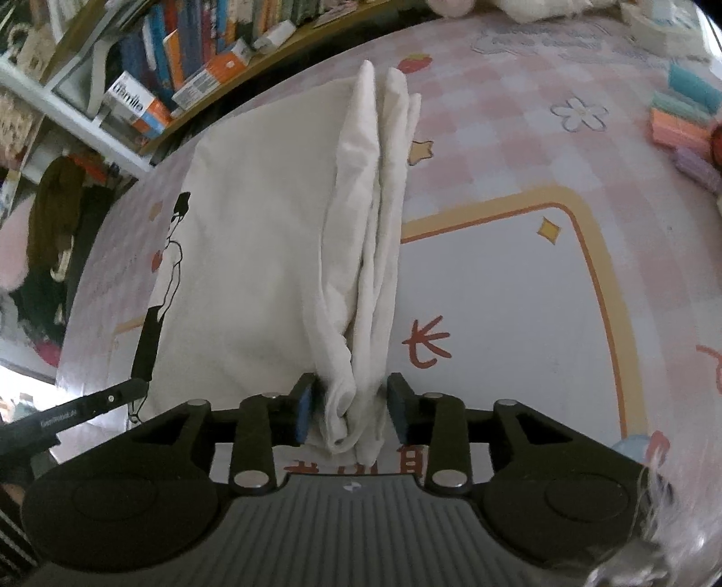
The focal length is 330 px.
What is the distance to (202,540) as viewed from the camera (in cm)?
3.9

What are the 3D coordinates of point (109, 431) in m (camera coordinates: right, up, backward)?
(-0.280, -0.152, -0.300)

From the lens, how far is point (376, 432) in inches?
5.53

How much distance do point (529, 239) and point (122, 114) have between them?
25.48 inches

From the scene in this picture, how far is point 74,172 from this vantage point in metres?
0.52

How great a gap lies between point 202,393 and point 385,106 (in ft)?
0.74

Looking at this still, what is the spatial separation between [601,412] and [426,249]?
0.13 m

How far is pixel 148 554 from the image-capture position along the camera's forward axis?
0.108 feet

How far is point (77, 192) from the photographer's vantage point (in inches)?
21.33

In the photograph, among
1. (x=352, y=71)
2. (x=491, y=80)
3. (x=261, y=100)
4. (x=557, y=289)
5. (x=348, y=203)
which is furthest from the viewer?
(x=261, y=100)

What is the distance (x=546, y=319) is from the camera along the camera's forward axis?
14.3cm

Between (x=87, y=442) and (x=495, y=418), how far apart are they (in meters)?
0.50

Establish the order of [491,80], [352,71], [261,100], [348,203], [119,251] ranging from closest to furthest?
1. [348,203]
2. [491,80]
3. [352,71]
4. [261,100]
5. [119,251]

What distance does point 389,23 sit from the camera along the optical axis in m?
0.47

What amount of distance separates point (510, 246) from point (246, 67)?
0.47 meters

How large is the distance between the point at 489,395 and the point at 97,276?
653 mm

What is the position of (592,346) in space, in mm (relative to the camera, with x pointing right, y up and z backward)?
(113, -21, -126)

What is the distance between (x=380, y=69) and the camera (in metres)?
0.29

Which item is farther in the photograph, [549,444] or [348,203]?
[348,203]

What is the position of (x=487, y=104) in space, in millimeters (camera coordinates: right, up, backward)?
(104, 149, -208)

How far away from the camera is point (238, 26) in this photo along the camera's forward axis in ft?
1.25

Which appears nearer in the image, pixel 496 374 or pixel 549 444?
pixel 549 444

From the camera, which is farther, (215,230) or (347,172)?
(215,230)
